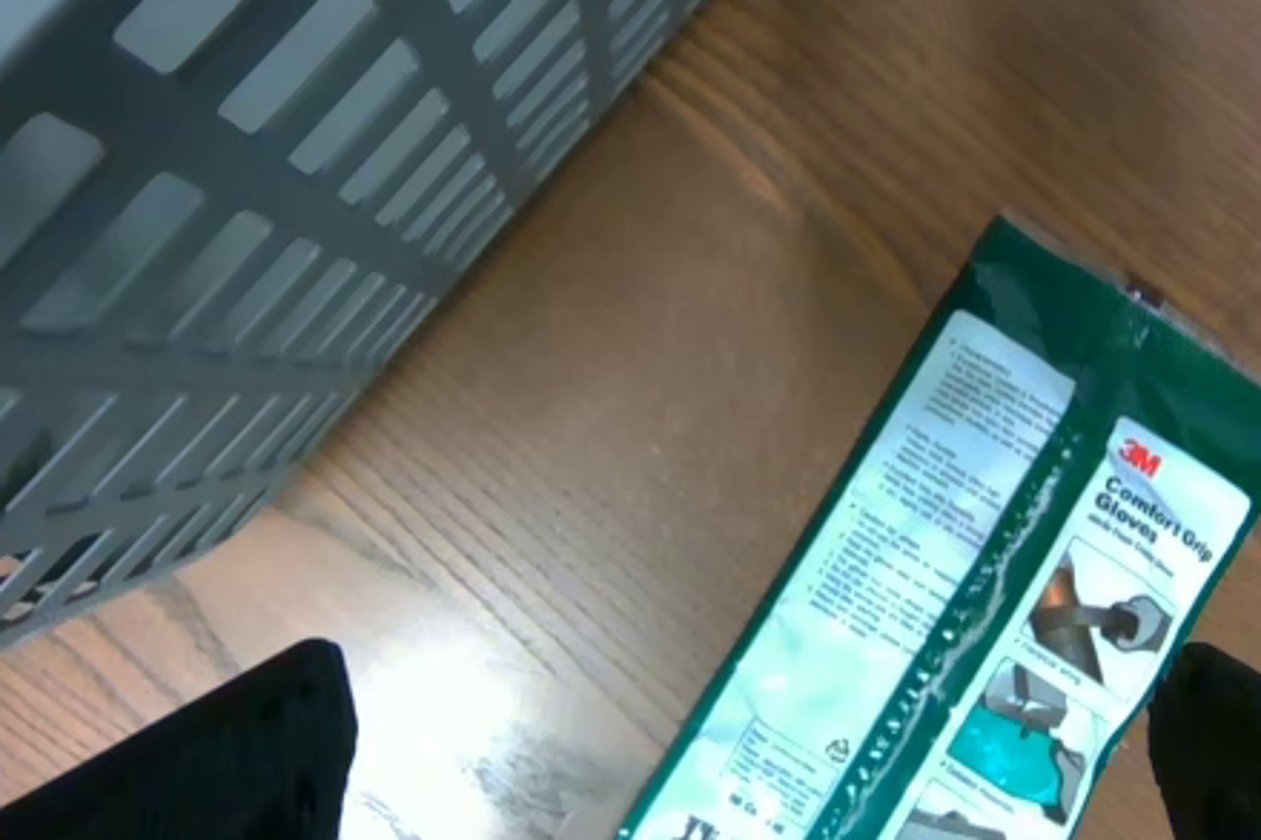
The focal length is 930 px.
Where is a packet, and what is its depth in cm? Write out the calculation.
Location: (1041, 506)
Endpoints: (800, 542), (1118, 735)
Span in the image = √((1118 - 800)² + (735 - 542)²) = 372 px
Real span ≈ 12.9 cm
Depth = focal length × real span / span in the image = 930 × 12.9 / 372 = 32.2 cm
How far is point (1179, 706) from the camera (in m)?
0.090
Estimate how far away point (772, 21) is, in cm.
35.3
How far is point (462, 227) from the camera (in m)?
0.253
